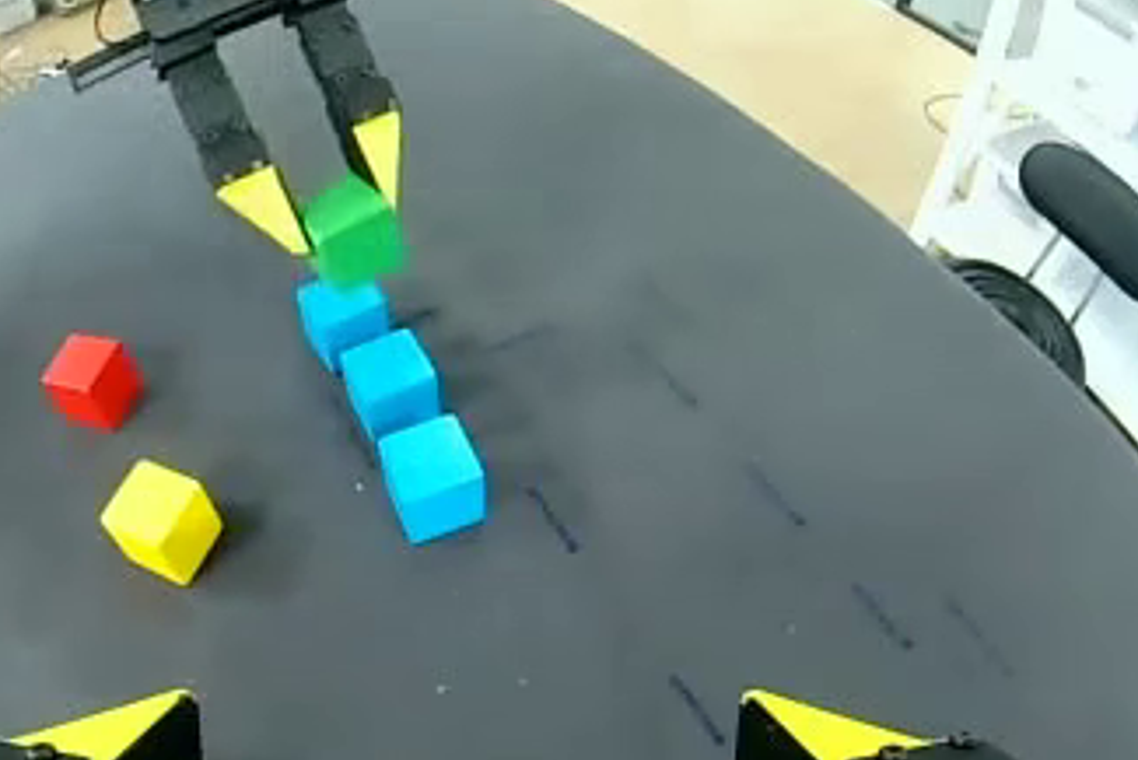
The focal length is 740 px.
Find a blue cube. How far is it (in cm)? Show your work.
Location: (439, 485)
Endpoints: (417, 424), (452, 531)
Span in the image = √((452 − 417)² + (531 − 424)²) = 113 px
Actual span ≈ 4.0 cm
Distance = focal length × actual span ÷ span in the image = 740 × 4.0 ÷ 113 = 26.2 cm
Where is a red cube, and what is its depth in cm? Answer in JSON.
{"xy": [96, 383], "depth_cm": 28.6}
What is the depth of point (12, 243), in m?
0.391
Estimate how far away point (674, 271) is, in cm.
36.2
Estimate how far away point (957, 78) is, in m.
2.283
